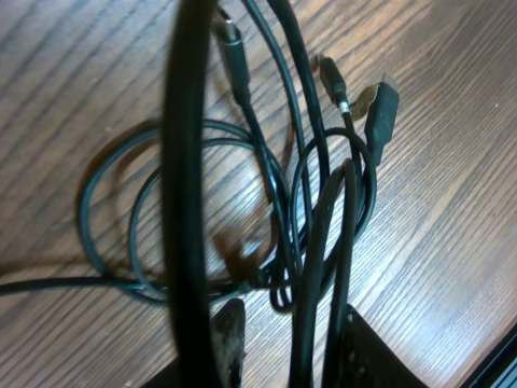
For the fingers to line up with the plug at pixel (383,107), the hand should shift 4.6 centimeters to the right.
The plug at pixel (383,107) lies ahead of the gripper tips, along the gripper axis, by 11.1 centimeters.
